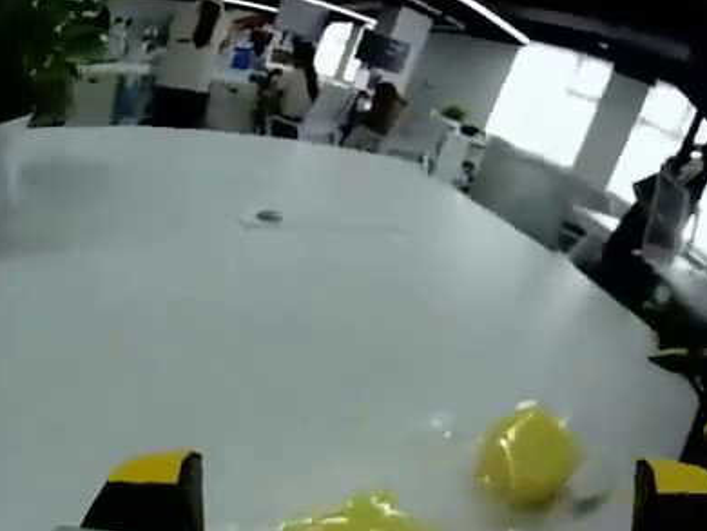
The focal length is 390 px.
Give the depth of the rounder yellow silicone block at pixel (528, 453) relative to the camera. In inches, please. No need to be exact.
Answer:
Measured from the camera, the rounder yellow silicone block at pixel (528, 453) is 9 inches away.
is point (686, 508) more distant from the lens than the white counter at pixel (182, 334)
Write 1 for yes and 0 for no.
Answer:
0
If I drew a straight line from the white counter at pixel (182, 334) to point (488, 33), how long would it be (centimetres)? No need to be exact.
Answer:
The vector from the white counter at pixel (182, 334) to point (488, 33) has a length of 614 centimetres.
